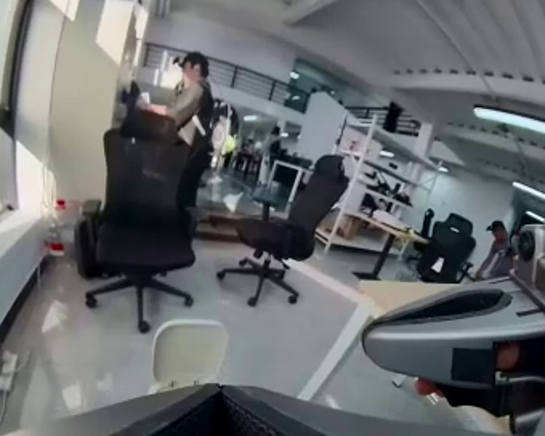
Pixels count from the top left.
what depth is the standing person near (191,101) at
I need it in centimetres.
163.4 cm

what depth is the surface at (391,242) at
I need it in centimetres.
272.4 cm

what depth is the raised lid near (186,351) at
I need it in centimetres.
50.1 cm

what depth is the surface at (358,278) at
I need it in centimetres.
276.1 cm

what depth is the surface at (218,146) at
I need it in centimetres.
187.8 cm

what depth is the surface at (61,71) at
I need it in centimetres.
101.6 cm

